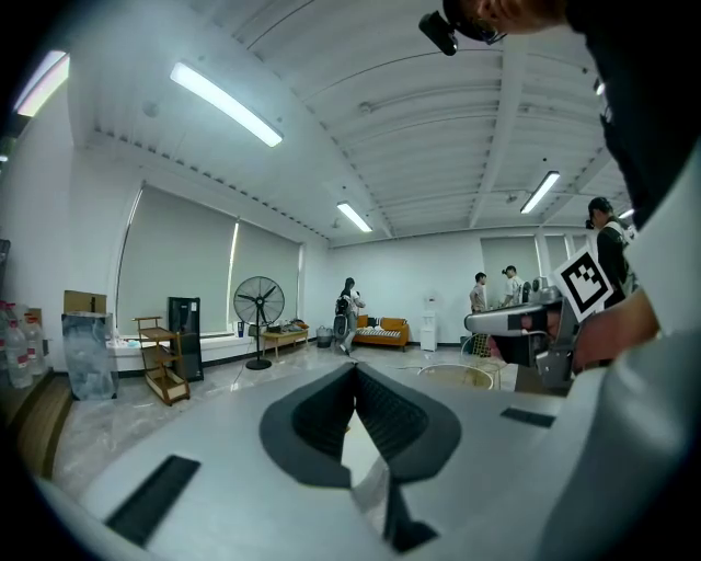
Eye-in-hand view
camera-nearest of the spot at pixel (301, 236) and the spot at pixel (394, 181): The spot at pixel (394, 181)
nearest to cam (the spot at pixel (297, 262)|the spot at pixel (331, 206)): The spot at pixel (331, 206)
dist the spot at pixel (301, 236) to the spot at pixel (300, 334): 2.4 m
